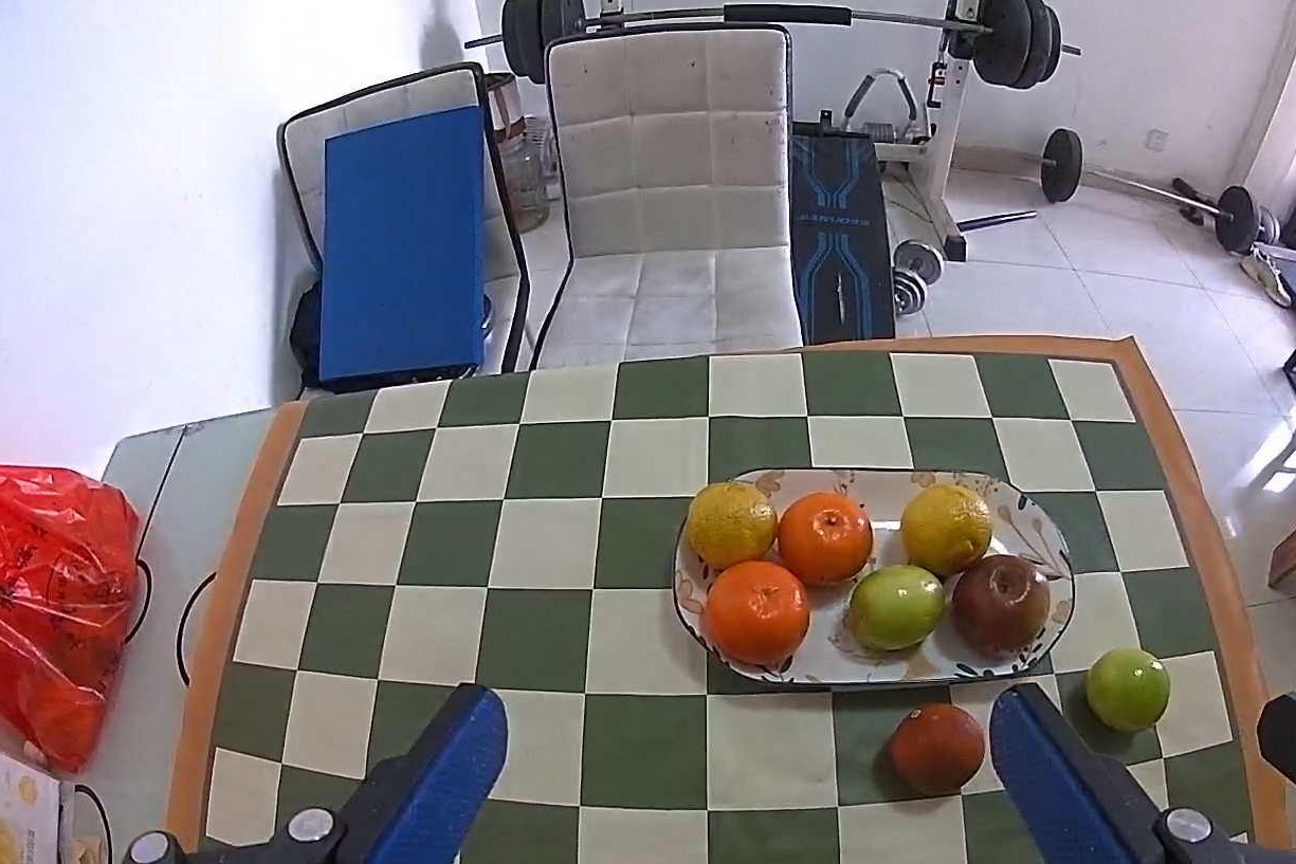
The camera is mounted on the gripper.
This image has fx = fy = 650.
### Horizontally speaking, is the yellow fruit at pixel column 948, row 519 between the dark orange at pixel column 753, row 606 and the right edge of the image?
yes

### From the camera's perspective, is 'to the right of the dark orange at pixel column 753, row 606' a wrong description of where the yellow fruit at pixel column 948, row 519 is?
no

